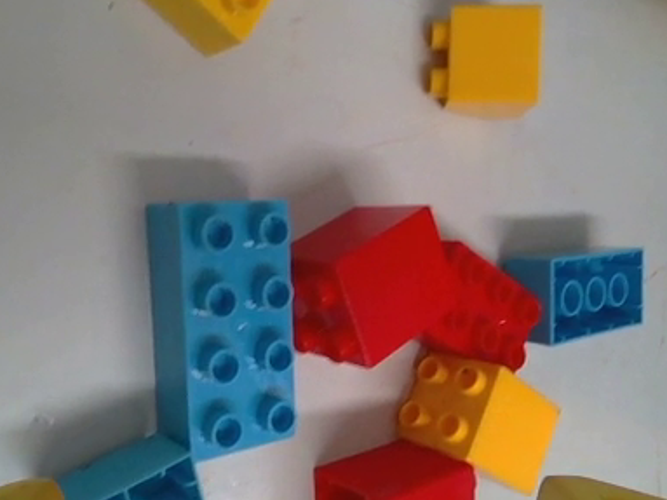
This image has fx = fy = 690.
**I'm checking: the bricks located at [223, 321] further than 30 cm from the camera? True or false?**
False

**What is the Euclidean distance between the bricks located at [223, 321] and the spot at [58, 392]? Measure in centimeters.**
4.3 cm

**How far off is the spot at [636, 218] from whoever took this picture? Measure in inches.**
12.9 in

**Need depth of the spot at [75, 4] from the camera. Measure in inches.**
6.3 in

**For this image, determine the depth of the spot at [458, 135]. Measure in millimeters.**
247 mm

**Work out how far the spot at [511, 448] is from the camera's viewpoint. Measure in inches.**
8.7 in

